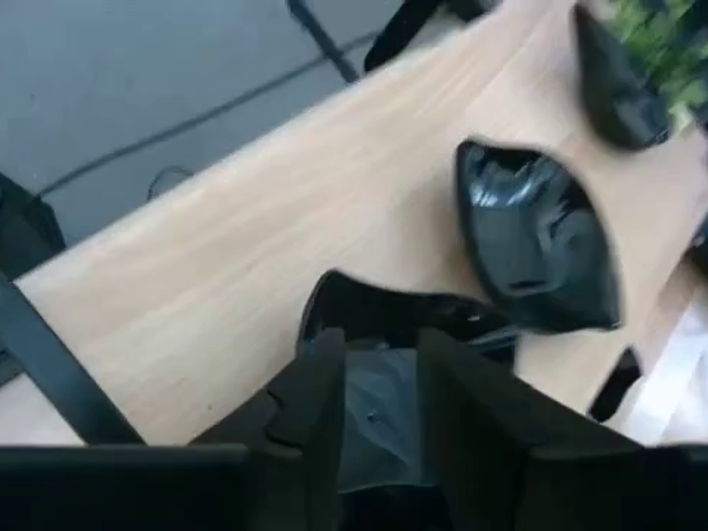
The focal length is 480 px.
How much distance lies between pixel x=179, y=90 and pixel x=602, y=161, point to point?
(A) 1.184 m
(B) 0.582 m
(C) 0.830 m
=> A
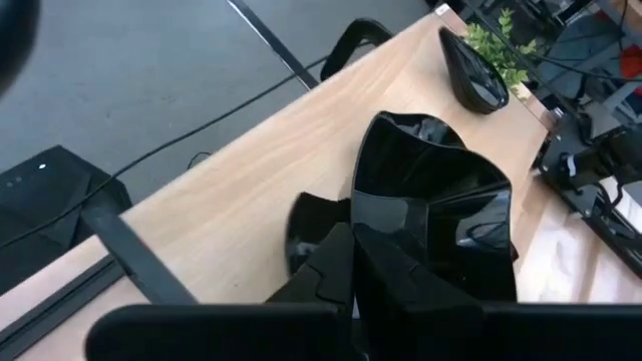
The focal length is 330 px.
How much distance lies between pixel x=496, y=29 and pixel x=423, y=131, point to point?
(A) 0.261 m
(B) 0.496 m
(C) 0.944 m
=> A
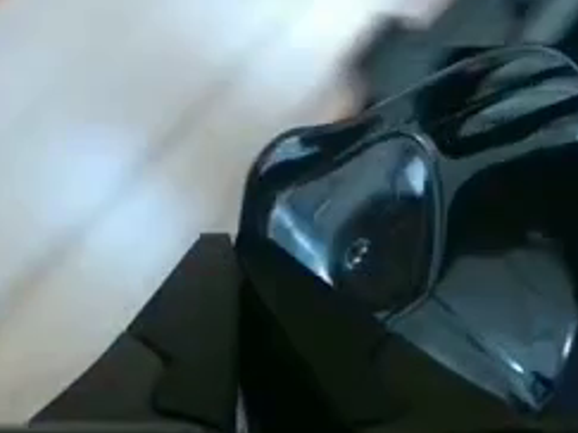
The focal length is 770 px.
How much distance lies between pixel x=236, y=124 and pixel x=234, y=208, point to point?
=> 0.030 m
